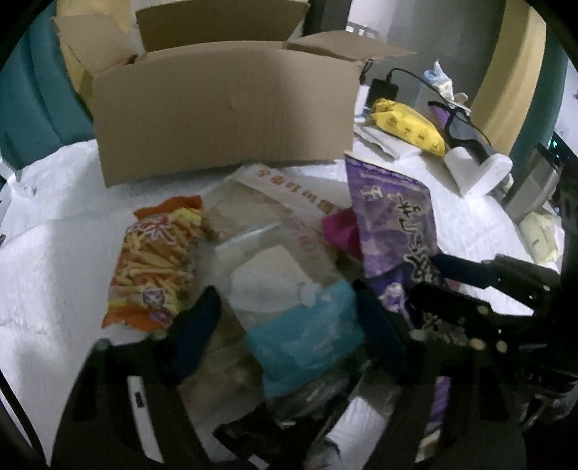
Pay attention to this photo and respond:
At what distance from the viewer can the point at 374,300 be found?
0.09 meters

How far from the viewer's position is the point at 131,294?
0.10 meters

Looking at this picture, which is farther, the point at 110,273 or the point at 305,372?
the point at 110,273

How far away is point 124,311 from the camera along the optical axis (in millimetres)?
95

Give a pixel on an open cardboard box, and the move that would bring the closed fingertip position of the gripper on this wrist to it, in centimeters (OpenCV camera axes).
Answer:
[224,108], offset (-5.4, -14.1, 3.1)

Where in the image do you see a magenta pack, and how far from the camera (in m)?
[340, 231], 0.145 m

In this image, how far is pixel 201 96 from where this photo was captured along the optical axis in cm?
14.8

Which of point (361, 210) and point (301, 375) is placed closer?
point (301, 375)

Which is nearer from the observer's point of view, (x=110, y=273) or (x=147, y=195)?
(x=110, y=273)

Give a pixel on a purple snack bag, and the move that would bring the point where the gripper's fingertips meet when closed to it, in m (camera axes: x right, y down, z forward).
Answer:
(393, 231), offset (0.070, -0.036, 0.004)

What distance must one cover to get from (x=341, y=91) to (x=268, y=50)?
0.287 ft

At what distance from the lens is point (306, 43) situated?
271 millimetres

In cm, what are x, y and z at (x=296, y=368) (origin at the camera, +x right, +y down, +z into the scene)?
(0.4, 6.1, 8.6)

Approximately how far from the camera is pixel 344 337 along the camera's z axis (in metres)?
0.10

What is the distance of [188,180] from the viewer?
0.21 metres

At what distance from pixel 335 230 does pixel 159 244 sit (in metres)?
0.11

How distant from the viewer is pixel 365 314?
9.5 centimetres

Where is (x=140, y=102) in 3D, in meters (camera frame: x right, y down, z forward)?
(-0.121, -0.107, 0.127)

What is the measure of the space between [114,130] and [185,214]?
4.28 inches

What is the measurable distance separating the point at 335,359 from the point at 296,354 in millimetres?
19
